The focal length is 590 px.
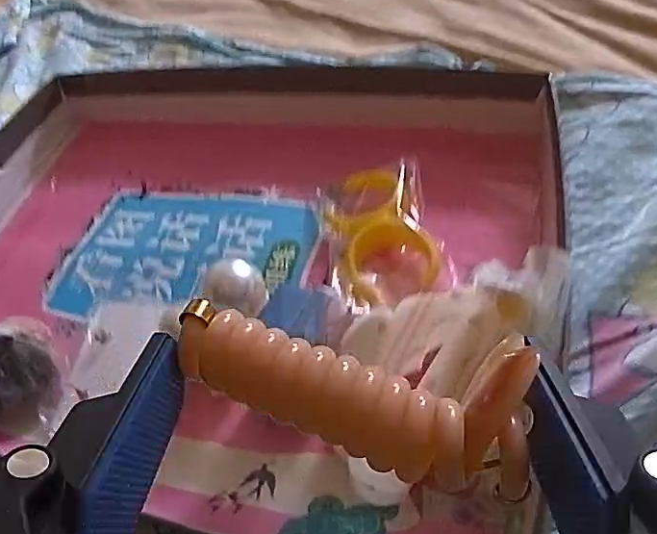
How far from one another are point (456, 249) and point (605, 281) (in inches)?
2.51

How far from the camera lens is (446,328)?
0.18 meters

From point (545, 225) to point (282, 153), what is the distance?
142 mm

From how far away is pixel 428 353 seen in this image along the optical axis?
0.18 metres

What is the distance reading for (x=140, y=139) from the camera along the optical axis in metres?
0.34

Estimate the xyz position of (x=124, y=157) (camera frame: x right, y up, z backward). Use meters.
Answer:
(-0.119, 0.062, -0.326)

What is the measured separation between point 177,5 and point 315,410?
48.0 centimetres

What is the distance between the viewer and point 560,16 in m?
0.37

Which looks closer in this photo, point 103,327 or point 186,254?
point 103,327

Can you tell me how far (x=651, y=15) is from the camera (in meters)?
0.34

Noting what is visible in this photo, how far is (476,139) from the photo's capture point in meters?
0.29

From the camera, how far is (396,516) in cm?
17.6

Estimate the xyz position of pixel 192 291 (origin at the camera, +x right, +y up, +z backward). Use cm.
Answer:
(-5.8, -1.1, -24.8)

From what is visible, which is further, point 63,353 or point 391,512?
point 63,353

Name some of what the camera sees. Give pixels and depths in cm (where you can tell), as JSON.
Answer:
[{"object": "orange spiral coil band", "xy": [323, 384]}, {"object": "shallow dark box", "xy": [294, 86], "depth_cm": 30.3}]

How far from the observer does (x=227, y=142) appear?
317 millimetres

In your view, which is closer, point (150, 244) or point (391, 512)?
point (391, 512)

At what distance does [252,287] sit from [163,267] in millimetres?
71
